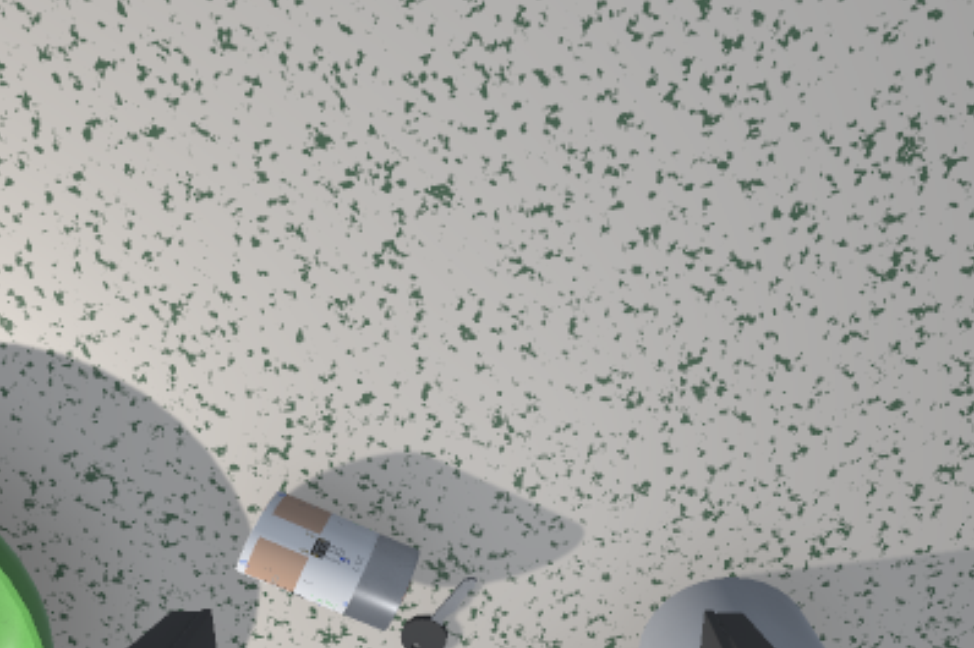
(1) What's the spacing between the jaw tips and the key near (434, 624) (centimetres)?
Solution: 14.9 cm
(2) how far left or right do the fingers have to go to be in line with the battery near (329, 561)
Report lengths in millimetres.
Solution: left: 56 mm
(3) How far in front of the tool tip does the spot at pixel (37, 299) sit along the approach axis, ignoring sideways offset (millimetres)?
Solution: 123 mm
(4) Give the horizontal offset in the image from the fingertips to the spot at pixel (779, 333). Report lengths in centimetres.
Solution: right: 11.2 cm
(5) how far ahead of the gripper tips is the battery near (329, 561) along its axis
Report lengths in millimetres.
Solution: 92 mm
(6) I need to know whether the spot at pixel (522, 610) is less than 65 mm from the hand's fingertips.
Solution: nope
